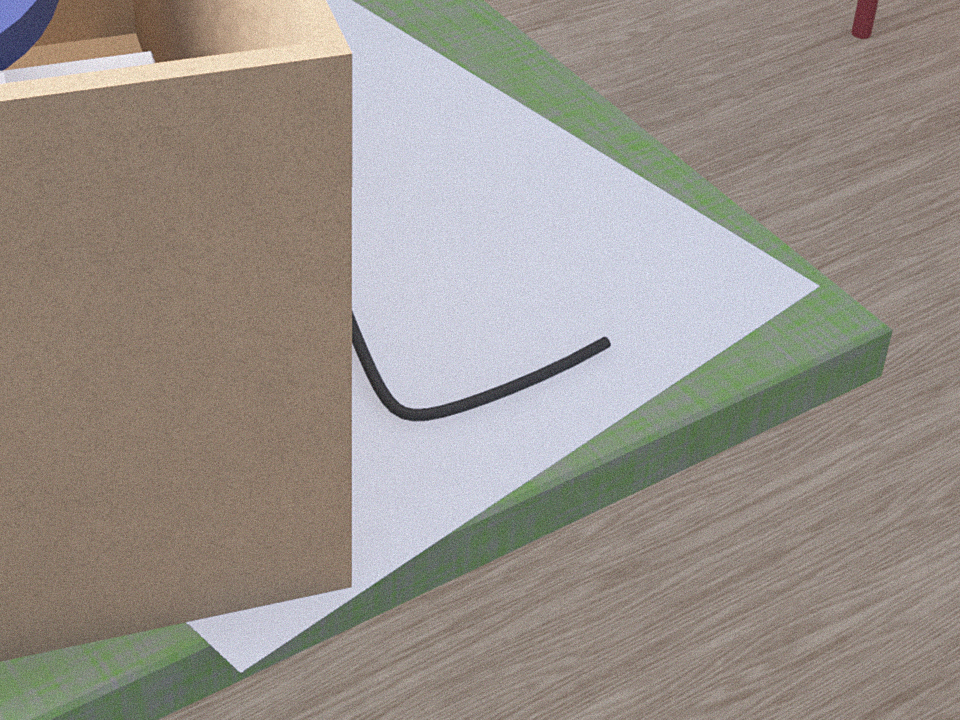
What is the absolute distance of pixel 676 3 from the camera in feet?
8.790

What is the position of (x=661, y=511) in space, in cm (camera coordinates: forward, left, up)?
(193.3, -18.4, -15.4)

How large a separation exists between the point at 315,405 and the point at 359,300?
0.185 meters

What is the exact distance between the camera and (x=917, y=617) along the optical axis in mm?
1842

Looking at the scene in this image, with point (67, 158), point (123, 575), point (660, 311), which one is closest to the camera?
point (67, 158)

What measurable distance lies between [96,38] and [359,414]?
11.49 inches

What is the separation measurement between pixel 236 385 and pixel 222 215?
2.61 inches

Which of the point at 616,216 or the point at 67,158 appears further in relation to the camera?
the point at 616,216

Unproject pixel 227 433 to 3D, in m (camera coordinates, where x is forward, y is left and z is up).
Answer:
(0.604, 0.080, -0.023)

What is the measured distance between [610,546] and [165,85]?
142.1 cm

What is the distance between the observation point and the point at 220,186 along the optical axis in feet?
1.773

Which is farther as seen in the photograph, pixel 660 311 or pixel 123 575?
pixel 660 311

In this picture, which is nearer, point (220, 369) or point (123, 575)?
point (220, 369)

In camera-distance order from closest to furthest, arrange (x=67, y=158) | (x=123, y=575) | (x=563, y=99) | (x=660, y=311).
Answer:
(x=67, y=158)
(x=123, y=575)
(x=660, y=311)
(x=563, y=99)

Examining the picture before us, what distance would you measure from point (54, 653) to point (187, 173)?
0.644ft

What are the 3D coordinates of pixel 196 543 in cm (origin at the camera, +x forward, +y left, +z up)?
(63.2, 9.4, -6.1)

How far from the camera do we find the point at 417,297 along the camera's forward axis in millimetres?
792

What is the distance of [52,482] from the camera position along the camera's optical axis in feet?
1.949

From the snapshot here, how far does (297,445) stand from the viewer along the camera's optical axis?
617mm

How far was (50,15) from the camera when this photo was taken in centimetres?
75.0

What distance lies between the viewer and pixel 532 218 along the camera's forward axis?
2.743ft

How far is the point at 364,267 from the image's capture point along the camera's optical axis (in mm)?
805

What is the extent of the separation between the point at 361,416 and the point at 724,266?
0.181 m
